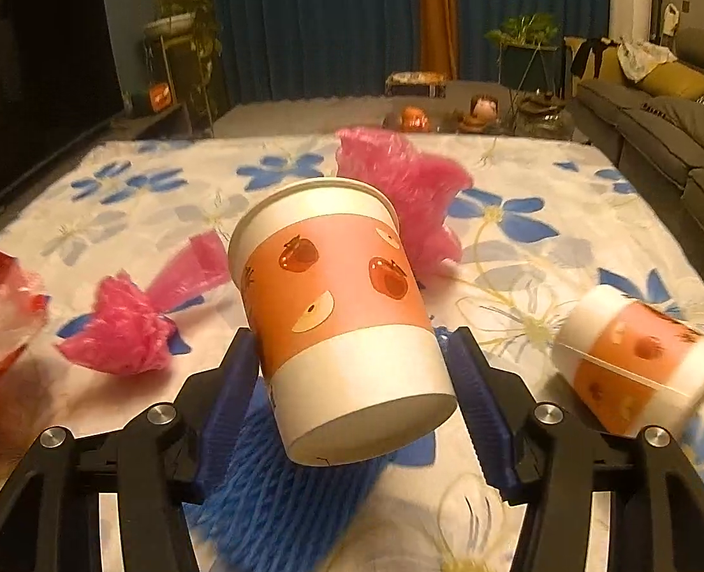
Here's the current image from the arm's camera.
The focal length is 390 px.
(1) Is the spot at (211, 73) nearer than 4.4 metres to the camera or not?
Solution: yes
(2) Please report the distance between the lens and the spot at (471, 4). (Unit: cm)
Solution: The camera is 228.1 centimetres from the spot at (471, 4).
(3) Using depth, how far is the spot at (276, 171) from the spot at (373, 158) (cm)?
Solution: Estimated: 19.6 centimetres.
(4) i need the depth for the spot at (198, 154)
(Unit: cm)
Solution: 47.2 centimetres or so.
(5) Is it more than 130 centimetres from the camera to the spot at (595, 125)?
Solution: yes
